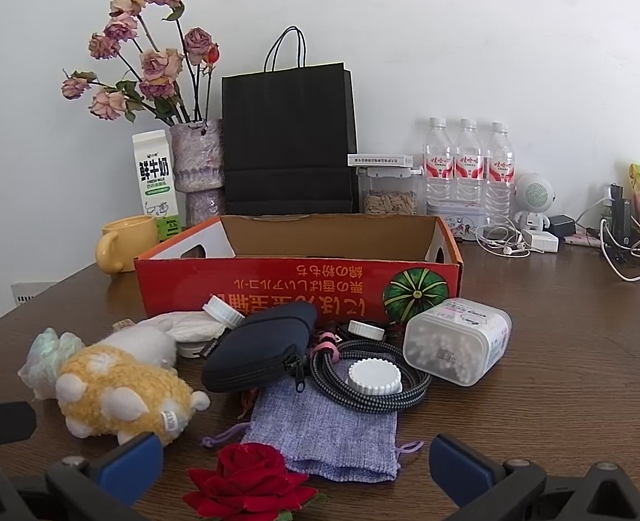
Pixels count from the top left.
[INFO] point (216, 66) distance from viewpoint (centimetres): 85.6
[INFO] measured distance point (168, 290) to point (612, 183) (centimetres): 90.1
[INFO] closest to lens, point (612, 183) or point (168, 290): point (168, 290)
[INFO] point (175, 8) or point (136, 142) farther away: point (136, 142)
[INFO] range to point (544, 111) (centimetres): 74.0
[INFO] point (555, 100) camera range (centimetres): 72.6
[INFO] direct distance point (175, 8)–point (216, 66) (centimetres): 25.5
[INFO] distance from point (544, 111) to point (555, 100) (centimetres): 4.0
